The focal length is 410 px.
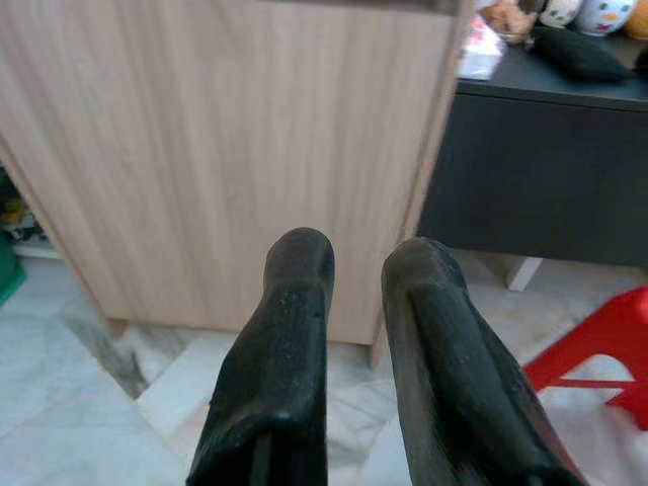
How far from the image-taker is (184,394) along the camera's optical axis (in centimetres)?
83.6

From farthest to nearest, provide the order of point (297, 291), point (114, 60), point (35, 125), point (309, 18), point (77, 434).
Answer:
point (77, 434), point (35, 125), point (114, 60), point (309, 18), point (297, 291)

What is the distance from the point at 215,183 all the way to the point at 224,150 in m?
0.060

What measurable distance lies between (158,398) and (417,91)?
75.1cm

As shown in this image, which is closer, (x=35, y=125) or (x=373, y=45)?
(x=373, y=45)

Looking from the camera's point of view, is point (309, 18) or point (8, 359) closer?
point (309, 18)

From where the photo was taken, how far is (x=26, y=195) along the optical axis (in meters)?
0.604

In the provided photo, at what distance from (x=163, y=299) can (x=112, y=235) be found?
172 millimetres

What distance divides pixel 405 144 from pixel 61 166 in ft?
1.524

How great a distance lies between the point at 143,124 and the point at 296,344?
1.701 ft

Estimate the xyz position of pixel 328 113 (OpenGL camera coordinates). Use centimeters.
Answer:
(0.1, 14.9, -47.6)

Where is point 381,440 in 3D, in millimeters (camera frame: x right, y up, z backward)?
(103, -384, -798)

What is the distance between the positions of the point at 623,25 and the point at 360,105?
29.59 inches

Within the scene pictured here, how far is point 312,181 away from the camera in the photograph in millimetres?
550

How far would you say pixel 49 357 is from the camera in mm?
868

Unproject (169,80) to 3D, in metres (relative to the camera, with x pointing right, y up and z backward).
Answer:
(-0.178, 0.183, -0.460)

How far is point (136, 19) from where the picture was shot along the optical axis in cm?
41.4

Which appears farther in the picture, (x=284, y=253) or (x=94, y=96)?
(x=94, y=96)

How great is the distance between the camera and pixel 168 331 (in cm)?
93.3

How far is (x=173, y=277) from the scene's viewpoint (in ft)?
2.389

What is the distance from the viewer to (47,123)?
51.3 cm

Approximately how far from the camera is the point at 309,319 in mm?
70

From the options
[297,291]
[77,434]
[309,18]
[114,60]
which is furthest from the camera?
[77,434]
